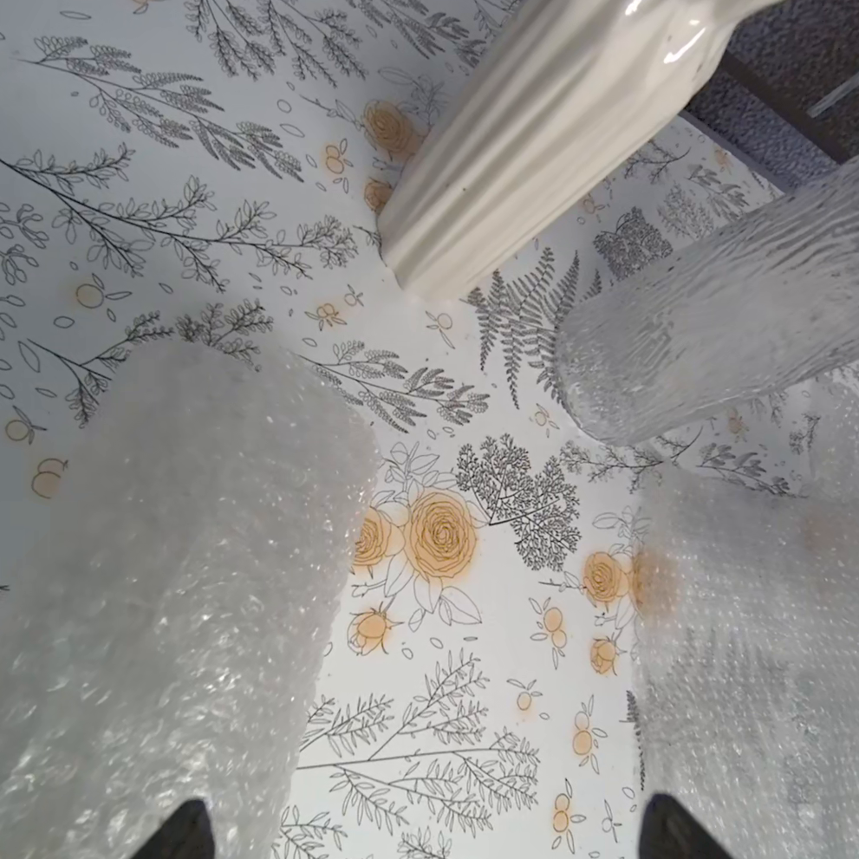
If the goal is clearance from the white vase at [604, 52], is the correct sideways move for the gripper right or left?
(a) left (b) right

(a) left

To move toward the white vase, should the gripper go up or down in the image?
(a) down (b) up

(b) up

